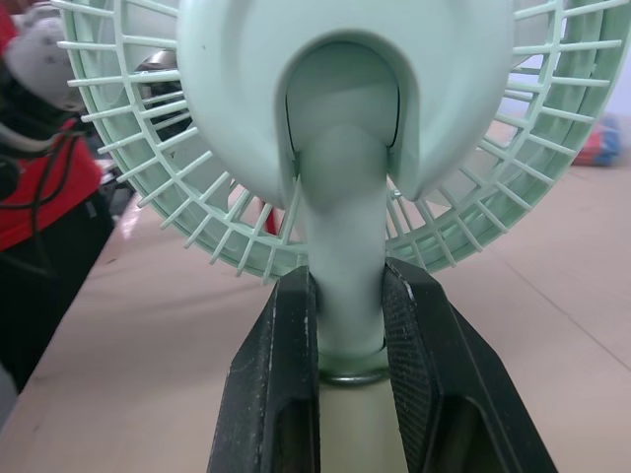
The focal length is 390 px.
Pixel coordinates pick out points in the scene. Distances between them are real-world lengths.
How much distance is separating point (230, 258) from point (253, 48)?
6.8 centimetres

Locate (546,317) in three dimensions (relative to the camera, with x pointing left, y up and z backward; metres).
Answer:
(-0.156, -0.054, -0.258)

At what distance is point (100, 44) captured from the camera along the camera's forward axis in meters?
0.095

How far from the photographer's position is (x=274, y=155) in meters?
0.063

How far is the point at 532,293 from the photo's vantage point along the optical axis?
28.0 centimetres

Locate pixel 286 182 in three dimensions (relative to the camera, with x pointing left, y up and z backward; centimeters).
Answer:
(0.5, 1.0, -6.7)

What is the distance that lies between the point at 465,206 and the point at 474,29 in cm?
5.8

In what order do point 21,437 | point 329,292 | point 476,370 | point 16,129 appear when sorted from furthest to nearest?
point 16,129
point 21,437
point 329,292
point 476,370

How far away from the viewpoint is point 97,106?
4.01 inches

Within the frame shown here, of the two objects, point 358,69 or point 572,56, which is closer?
point 358,69

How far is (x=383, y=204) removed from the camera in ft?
0.259

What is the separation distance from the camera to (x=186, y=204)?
4.25 inches

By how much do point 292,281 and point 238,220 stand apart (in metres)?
0.041

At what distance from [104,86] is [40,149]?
0.912ft

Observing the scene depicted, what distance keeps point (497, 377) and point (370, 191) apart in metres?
0.039

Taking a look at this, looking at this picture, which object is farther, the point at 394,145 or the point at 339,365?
the point at 339,365

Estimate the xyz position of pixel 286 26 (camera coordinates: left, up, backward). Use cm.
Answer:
(0.4, 3.1, -5.6)

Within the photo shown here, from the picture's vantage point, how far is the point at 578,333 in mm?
243

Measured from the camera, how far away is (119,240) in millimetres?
452

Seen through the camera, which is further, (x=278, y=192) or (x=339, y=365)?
(x=339, y=365)

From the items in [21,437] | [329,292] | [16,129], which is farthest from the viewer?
[16,129]

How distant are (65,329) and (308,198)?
12.96 inches

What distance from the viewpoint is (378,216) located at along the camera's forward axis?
7.9 cm
